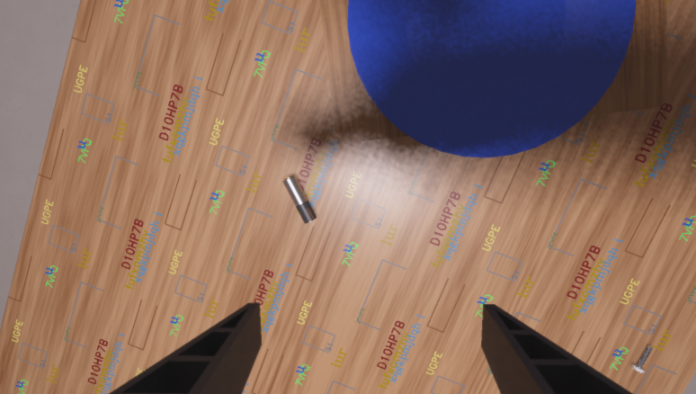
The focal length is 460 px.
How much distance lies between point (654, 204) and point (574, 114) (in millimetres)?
128

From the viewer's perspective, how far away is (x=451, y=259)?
478 mm

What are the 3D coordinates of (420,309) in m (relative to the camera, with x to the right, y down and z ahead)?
(0.078, 0.121, 0.491)

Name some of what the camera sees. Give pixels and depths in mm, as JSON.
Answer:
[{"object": "bolt", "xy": [642, 360], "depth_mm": 471}, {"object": "plate", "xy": [488, 54], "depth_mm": 433}, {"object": "battery", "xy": [299, 199], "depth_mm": 466}]

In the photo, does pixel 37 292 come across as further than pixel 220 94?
Yes

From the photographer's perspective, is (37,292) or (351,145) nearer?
(351,145)

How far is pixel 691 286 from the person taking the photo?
461mm

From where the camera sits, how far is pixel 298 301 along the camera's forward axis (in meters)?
0.50

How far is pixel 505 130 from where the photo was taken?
17.14 inches

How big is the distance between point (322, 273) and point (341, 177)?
0.11 meters

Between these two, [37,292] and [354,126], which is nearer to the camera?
[354,126]

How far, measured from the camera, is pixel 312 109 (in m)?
0.46

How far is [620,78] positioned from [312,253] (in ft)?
1.15

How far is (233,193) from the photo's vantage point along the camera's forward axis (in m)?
0.49

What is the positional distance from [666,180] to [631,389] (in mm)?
227

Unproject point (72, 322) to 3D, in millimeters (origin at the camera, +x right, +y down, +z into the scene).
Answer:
(-318, 144, 531)

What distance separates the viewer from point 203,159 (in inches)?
18.99

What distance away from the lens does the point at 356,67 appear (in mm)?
432
